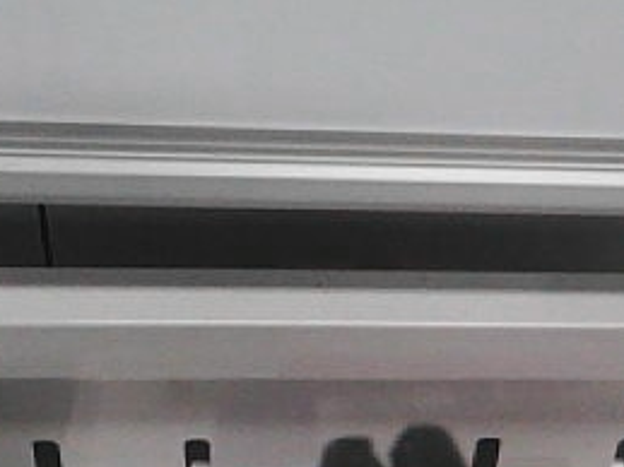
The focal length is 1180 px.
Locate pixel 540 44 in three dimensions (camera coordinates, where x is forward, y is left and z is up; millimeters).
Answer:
(304, -60, 50)

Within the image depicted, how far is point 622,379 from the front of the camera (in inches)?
13.89

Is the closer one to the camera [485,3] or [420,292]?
[485,3]

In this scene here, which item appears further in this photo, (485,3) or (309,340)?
(309,340)

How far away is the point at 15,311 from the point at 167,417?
62mm

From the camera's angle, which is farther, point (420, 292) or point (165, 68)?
point (420, 292)

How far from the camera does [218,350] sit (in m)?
0.340

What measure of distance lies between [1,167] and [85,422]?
9.5 cm

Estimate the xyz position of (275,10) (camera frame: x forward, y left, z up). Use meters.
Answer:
(0.298, 0.009, 0.056)

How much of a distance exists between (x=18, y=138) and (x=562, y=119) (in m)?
0.145

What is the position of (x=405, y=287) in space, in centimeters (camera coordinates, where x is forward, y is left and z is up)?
(34.7, -2.8, -1.6)

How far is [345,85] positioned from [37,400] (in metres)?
0.135

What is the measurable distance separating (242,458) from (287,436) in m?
0.018

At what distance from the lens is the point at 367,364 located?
0.345 metres

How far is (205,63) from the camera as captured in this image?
0.307 m

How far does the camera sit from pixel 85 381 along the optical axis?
354mm

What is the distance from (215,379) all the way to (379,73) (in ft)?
0.343

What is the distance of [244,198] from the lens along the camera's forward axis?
315 millimetres

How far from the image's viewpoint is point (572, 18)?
29.9cm

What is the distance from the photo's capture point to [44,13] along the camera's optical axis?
0.297m

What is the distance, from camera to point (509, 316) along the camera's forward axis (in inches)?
13.41
